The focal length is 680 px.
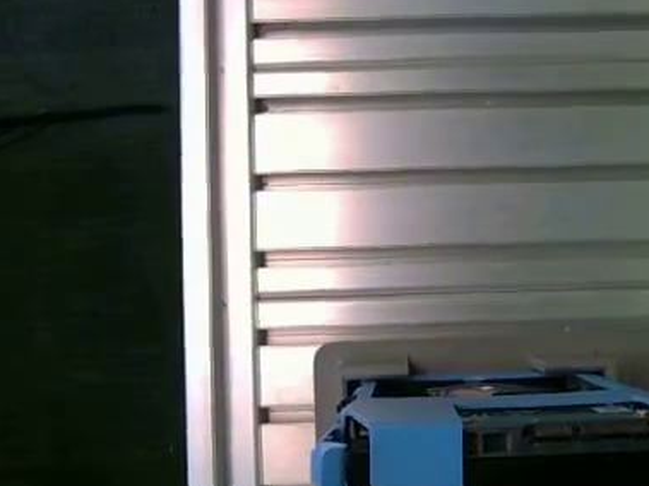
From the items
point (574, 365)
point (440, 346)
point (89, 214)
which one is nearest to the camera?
point (574, 365)

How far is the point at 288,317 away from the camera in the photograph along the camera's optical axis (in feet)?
1.140

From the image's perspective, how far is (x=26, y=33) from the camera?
47.22 inches

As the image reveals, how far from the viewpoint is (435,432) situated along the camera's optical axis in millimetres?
183

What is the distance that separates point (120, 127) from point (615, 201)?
0.972m

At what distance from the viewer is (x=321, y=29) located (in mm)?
357

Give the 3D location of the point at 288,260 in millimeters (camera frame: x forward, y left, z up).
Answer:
(351, 18, -9)

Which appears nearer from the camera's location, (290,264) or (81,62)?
(290,264)

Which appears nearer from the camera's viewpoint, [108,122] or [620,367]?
[620,367]

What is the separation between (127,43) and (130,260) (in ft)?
1.173

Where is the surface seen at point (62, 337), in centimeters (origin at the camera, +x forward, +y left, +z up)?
(115.2, 42.3, -15.6)

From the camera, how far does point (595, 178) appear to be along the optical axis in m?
0.337

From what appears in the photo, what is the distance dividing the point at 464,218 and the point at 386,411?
16.0 cm

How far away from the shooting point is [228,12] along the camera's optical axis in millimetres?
363

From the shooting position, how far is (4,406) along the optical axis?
115.3 centimetres

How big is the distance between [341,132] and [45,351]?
3.130ft

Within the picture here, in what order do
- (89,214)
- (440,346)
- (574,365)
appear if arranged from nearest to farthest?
1. (574,365)
2. (440,346)
3. (89,214)

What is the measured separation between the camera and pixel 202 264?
1.160 feet

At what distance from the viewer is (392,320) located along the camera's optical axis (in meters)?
0.342

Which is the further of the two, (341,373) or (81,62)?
(81,62)

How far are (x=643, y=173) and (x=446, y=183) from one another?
0.102 metres

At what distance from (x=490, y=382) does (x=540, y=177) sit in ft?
0.372

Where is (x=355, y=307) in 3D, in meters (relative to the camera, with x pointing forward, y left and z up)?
(0.344, -0.016, -0.033)
